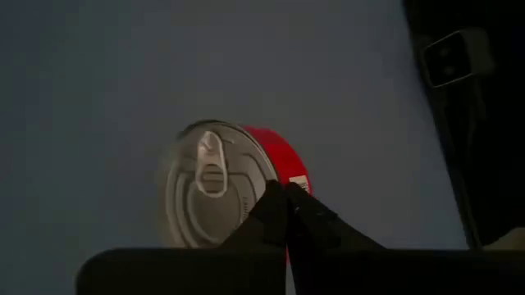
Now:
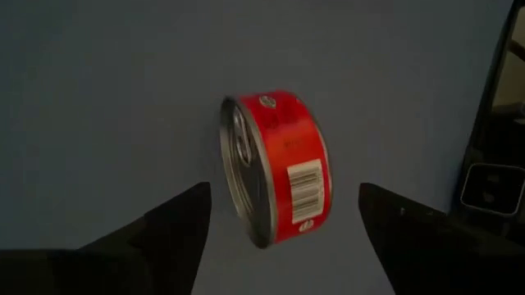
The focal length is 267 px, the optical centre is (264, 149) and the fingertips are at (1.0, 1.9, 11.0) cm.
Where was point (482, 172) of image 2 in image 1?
[435, 51]
